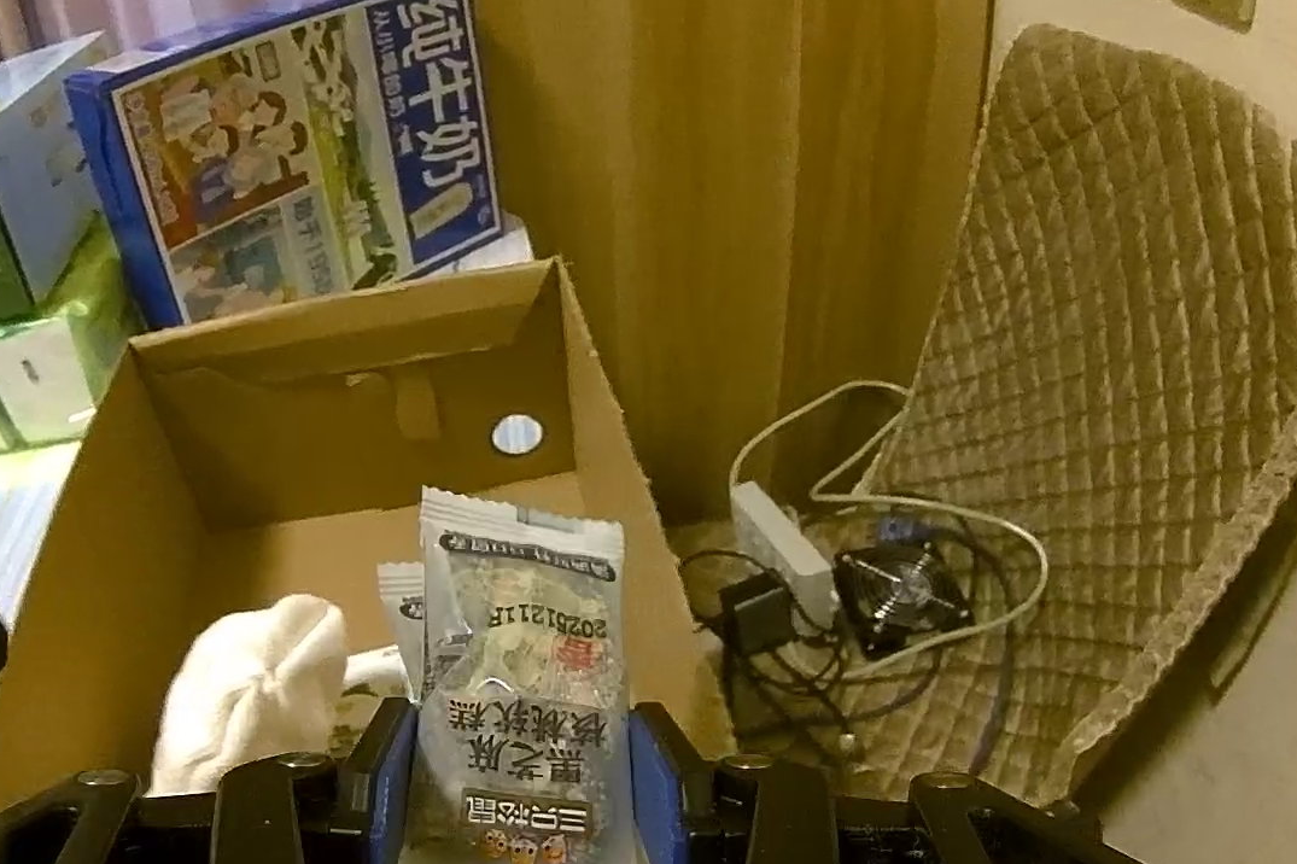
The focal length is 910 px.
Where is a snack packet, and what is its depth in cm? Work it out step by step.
Location: (520, 729)
Edges: (425, 677), (624, 679)
Size in the image = √((624 - 425)² + (679 - 677)²) = 199 px
Actual size ≈ 3.2 cm
Depth = focal length · actual size / size in the image = 910 · 3.2 / 199 = 14.6 cm
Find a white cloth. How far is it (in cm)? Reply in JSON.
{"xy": [258, 686], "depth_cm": 28.6}
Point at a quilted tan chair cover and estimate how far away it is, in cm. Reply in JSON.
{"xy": [1170, 293], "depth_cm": 47.3}
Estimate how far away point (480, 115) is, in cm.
63.3
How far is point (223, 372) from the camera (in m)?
0.412
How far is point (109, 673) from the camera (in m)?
0.322
